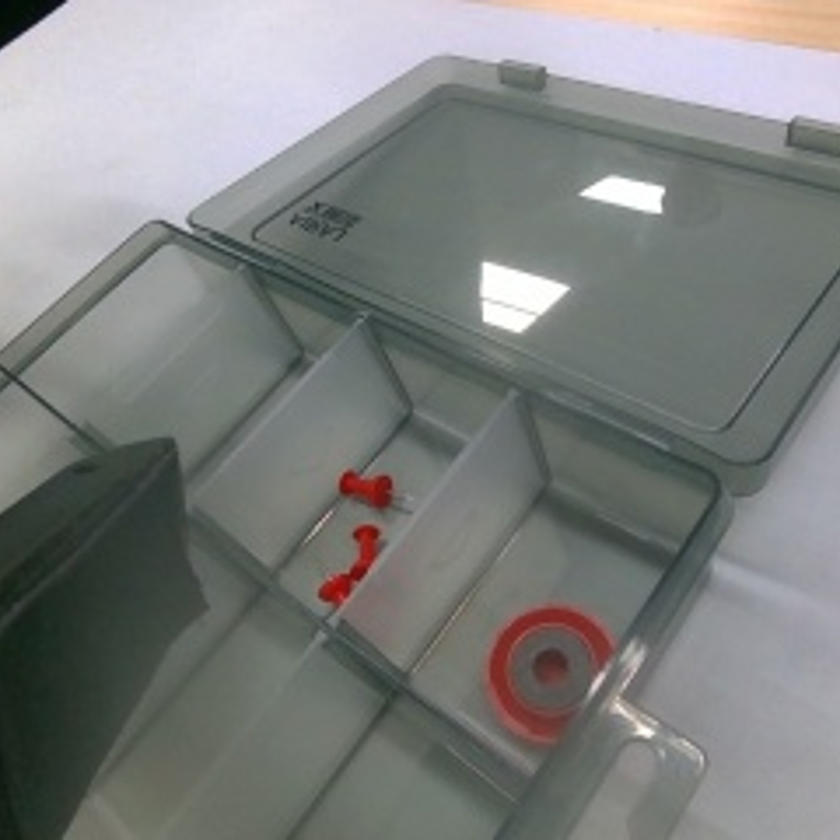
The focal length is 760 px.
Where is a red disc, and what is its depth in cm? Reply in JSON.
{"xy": [558, 621], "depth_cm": 17.1}
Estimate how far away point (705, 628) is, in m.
0.168
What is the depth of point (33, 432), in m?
0.235
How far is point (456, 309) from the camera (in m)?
0.237
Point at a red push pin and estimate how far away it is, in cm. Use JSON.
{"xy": [362, 488], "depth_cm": 20.3}
